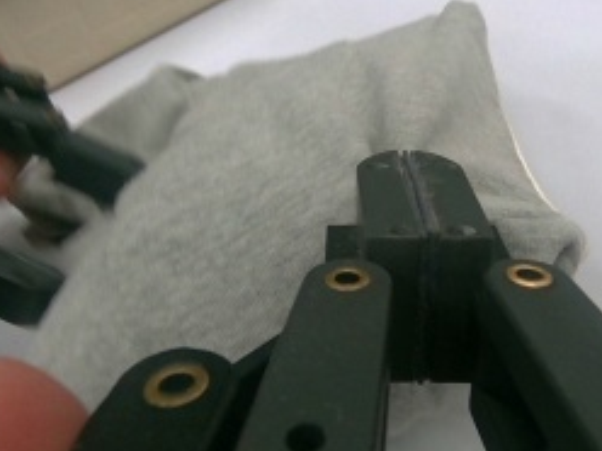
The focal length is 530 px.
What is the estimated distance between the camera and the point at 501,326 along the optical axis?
0.226 ft

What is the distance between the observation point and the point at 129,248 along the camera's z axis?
0.15m

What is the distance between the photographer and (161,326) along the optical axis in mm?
138

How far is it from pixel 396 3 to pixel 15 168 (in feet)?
0.93

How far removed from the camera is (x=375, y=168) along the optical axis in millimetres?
118

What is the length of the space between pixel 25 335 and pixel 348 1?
1.025 ft

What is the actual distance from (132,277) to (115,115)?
11.6 centimetres

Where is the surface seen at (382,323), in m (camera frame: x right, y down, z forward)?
(0.010, 0.012, 0.066)

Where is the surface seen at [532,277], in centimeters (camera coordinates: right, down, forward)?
(3.5, 0.8, 7.6)

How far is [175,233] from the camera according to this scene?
0.15m

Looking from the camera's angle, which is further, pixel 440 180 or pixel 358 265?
pixel 440 180

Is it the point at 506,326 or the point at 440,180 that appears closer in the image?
the point at 506,326

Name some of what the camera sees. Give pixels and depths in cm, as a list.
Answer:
- cloth [275,183]: 14.5 cm

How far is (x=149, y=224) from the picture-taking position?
0.501 ft

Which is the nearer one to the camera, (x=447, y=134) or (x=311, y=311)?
(x=311, y=311)

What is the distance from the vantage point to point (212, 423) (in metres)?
0.06

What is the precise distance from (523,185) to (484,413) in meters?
0.10

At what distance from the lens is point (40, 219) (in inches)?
9.96
